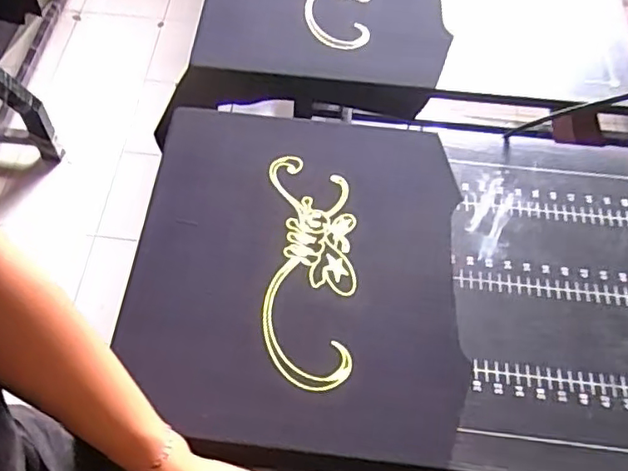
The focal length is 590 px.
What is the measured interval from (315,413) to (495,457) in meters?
0.167

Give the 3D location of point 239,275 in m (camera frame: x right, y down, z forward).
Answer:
(-0.083, 0.044, 0.652)

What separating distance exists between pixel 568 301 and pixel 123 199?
158.0 centimetres

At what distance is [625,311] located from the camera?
0.637 meters

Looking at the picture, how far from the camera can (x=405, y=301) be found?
620mm

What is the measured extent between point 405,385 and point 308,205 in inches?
9.10

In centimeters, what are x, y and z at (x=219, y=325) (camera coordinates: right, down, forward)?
(-10.2, 9.7, 62.1)

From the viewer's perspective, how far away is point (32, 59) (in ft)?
6.603

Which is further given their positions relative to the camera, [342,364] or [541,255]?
[541,255]

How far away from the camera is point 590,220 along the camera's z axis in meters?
0.700

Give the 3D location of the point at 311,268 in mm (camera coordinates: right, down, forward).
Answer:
(-4, 36, 635)

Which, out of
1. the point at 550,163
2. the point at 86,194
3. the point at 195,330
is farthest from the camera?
the point at 86,194

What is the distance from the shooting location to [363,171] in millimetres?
720

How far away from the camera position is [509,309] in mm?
628

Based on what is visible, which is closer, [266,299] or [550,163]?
[266,299]

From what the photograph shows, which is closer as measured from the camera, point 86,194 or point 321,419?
point 321,419

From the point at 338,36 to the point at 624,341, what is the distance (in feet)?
1.749

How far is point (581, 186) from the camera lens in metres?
0.720

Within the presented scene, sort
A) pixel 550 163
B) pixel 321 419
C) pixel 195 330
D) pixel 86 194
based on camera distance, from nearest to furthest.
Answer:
pixel 321 419 → pixel 195 330 → pixel 550 163 → pixel 86 194

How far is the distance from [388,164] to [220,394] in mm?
345

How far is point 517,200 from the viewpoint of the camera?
702mm

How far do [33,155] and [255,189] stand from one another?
1437mm

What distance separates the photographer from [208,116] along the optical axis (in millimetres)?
759
